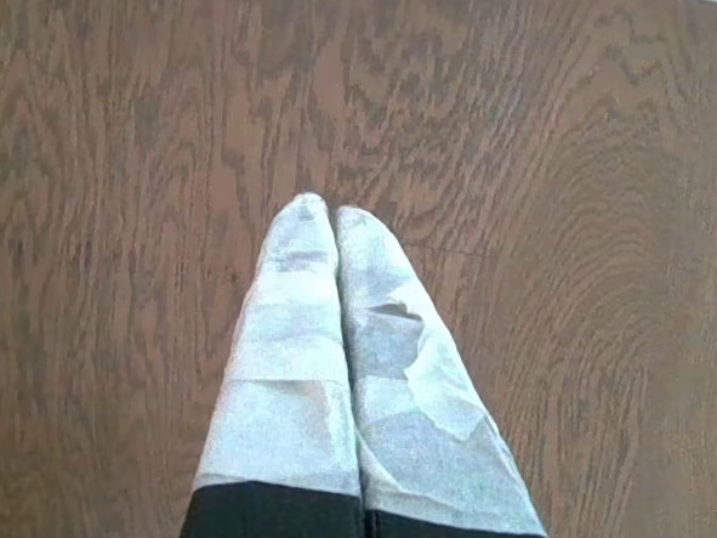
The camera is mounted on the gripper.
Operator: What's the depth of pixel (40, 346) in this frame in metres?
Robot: 0.543 metres
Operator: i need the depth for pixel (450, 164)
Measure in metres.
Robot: 0.591 metres
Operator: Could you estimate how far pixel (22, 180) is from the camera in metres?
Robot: 0.539 metres
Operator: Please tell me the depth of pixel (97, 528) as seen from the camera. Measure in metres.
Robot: 0.552 metres
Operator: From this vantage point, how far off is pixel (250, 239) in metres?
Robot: 0.567 metres
